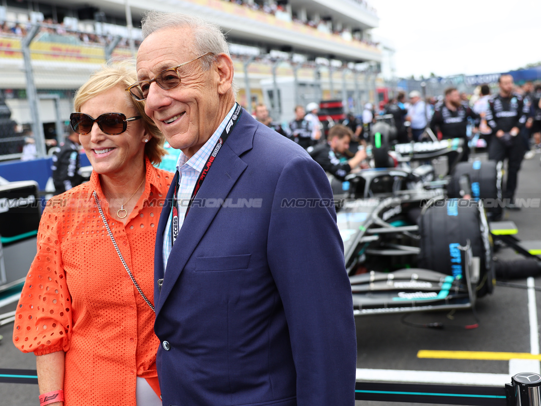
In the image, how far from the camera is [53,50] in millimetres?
7938

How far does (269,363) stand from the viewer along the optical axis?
3.90 ft

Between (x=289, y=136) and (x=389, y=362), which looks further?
(x=289, y=136)

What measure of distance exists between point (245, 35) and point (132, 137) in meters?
37.3

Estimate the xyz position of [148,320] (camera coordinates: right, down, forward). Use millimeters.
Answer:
(-386, 371, 1565)

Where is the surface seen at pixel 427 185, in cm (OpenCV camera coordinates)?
(191, -21, 601)

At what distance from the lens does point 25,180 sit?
7478mm

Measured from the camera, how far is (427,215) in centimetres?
397

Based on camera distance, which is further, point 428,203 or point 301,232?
point 428,203

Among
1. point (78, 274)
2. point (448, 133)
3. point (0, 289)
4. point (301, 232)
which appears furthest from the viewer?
point (448, 133)

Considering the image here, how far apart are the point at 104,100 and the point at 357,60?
2334 inches

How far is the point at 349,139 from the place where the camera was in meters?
7.32

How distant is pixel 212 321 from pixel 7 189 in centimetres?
514

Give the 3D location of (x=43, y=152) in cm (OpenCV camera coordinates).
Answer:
(-347, -77, 759)

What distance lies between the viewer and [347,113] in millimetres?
22273

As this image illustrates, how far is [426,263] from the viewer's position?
3.84m

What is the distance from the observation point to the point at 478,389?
162 cm

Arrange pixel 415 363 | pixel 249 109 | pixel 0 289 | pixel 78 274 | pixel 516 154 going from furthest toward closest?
pixel 249 109, pixel 516 154, pixel 0 289, pixel 415 363, pixel 78 274

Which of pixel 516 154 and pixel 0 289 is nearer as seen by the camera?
pixel 0 289

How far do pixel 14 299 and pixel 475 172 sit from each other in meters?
5.66

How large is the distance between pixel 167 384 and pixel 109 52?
7.47 meters

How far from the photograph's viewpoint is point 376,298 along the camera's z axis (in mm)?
3426

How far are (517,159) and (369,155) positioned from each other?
3268mm
